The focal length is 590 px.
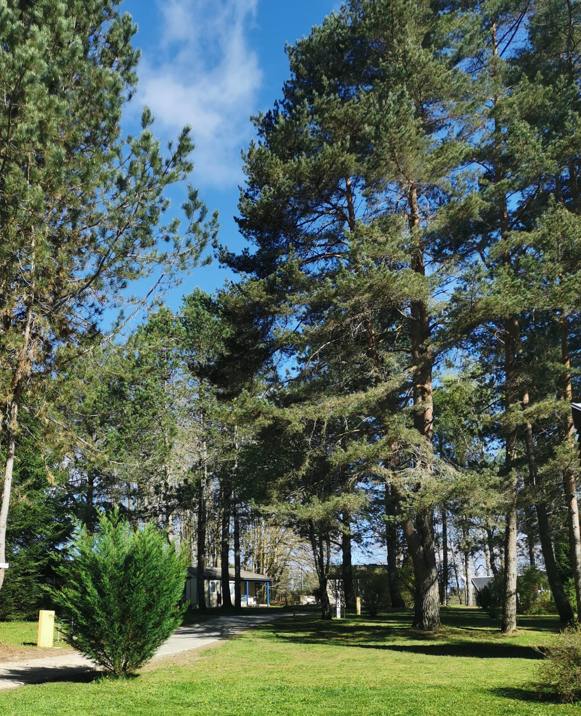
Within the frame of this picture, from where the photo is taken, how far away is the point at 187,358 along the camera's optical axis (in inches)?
1078

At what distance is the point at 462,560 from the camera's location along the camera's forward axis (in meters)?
46.5

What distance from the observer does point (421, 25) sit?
15.2m

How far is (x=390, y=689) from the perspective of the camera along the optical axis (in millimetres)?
8242

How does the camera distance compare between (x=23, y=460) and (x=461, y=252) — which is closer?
(x=461, y=252)

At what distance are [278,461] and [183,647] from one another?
5824 millimetres

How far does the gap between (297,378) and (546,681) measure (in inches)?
357

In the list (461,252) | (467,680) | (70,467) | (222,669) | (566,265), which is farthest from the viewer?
(70,467)

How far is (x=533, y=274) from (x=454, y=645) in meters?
8.42

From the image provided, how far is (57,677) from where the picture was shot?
970 centimetres

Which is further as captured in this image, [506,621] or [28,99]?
[506,621]

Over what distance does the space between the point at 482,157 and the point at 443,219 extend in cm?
293

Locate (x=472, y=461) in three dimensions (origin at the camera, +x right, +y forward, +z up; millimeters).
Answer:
(7778, 25359, -4409)

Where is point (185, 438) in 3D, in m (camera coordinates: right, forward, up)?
(-4.46, 25.06, -3.42)

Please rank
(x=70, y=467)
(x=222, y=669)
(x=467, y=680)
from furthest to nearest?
(x=70, y=467) > (x=222, y=669) > (x=467, y=680)

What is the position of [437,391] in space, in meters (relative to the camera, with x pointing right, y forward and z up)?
(4.48, 18.05, -1.03)

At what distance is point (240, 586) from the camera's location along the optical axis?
4200 centimetres

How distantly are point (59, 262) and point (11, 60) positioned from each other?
3207 mm

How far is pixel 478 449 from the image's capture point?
25.3 m

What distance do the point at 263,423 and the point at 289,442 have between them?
1.83 metres

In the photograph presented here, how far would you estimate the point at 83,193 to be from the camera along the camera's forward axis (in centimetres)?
1055

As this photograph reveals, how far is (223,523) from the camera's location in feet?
96.4

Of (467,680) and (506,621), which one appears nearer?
(467,680)
